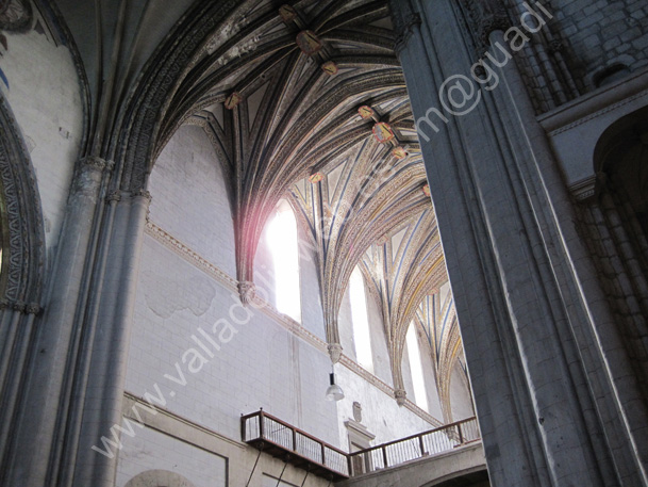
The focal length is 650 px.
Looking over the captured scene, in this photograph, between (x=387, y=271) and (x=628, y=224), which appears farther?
(x=387, y=271)

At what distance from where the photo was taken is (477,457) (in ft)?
44.0

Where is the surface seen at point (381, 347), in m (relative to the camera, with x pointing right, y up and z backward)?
(1.81, -3.28, -20.30)

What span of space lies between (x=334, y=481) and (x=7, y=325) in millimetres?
8247

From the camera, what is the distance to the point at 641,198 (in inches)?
249

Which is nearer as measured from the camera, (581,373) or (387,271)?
(581,373)

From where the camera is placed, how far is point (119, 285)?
955cm

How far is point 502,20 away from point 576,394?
461cm

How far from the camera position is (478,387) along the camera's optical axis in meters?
5.94

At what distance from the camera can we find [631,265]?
5.79 metres

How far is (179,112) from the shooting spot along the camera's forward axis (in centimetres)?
1277

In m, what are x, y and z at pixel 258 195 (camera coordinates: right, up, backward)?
(-1.60, 1.16, -15.64)

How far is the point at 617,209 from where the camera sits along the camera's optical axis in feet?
20.2

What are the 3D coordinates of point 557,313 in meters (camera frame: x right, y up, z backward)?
(2.00, -0.60, -5.55)

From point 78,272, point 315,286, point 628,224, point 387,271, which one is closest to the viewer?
point 628,224

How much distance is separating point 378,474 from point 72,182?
8718mm

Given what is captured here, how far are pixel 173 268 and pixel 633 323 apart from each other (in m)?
9.14

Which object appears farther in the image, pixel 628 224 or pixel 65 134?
pixel 65 134

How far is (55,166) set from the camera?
1032 centimetres

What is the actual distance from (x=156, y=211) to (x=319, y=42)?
5.18 m

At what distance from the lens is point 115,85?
463 inches

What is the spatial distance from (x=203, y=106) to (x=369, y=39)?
12.8 ft

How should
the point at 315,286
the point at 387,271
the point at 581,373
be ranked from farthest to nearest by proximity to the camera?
the point at 387,271 → the point at 315,286 → the point at 581,373
